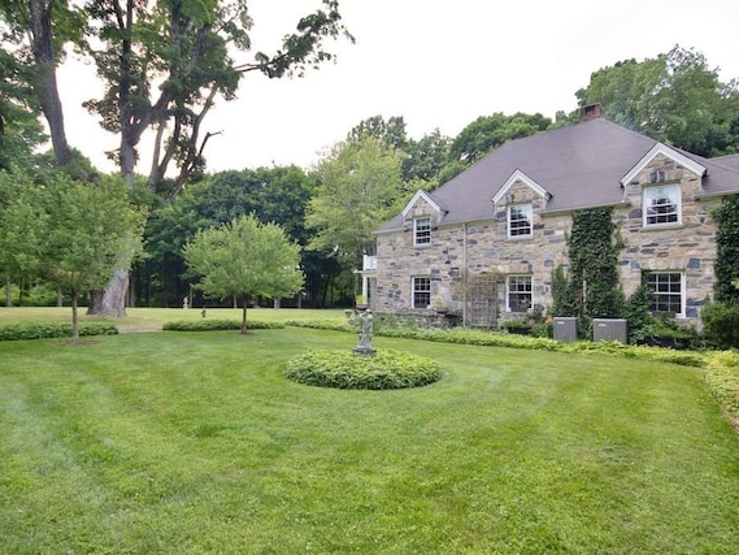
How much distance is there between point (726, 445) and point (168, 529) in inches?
247

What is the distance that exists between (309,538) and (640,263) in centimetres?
1543

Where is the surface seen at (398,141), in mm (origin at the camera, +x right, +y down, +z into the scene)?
(3124, -15114, 47368)

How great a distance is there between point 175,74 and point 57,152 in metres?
5.95

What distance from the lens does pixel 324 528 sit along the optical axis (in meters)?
3.33

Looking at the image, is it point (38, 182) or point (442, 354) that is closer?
point (442, 354)

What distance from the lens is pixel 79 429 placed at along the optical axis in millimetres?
5355

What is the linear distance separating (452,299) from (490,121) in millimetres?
22242

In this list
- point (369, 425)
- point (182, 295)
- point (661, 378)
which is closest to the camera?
point (369, 425)

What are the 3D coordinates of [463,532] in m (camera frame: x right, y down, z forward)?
(0.72, 1.97, 3.31)

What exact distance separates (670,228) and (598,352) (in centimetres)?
534

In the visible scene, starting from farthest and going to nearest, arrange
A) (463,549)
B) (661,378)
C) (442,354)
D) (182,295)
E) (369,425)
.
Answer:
(182,295)
(442,354)
(661,378)
(369,425)
(463,549)

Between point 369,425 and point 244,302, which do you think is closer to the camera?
point 369,425

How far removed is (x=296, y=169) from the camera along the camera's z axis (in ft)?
145

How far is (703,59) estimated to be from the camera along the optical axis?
96.0 ft

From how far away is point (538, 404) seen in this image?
6.94m

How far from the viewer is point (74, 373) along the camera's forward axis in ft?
28.4

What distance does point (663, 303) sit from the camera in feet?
48.2

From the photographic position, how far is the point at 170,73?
62.2ft

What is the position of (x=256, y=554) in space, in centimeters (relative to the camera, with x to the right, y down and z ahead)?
(-80, 194, 298)

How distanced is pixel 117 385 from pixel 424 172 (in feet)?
131

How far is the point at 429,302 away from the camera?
20793 millimetres

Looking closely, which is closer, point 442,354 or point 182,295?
point 442,354
